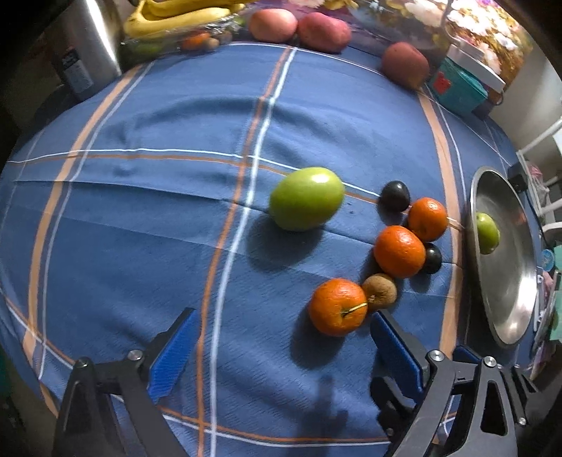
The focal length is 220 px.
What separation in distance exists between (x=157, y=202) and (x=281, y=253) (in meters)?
0.104

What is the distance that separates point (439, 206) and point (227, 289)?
0.578 feet

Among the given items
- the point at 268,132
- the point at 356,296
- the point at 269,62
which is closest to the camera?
the point at 356,296

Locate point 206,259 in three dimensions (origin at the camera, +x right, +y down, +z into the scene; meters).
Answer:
(-0.053, 0.008, 0.141)

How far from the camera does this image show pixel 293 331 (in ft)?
0.451

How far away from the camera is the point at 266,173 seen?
6.27 inches

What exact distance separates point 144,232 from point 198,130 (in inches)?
3.97

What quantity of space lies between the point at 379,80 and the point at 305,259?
0.276 metres

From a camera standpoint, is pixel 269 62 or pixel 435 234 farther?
pixel 269 62

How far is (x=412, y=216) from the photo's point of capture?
0.152 metres

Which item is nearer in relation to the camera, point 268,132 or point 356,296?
point 356,296

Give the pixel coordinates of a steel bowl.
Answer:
(506, 281)

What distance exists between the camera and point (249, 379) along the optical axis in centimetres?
12.5

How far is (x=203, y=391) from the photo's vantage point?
0.392 ft

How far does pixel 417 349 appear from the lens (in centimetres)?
7.1

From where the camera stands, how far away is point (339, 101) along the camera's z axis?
7.36 inches

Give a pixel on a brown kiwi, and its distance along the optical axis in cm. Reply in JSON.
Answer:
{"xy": [379, 292], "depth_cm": 13.1}

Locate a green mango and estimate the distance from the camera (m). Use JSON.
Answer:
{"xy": [306, 198], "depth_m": 0.125}

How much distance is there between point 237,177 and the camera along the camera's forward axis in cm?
15.6

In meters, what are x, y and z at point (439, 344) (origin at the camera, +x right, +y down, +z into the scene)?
(0.144, 0.090, 0.146)
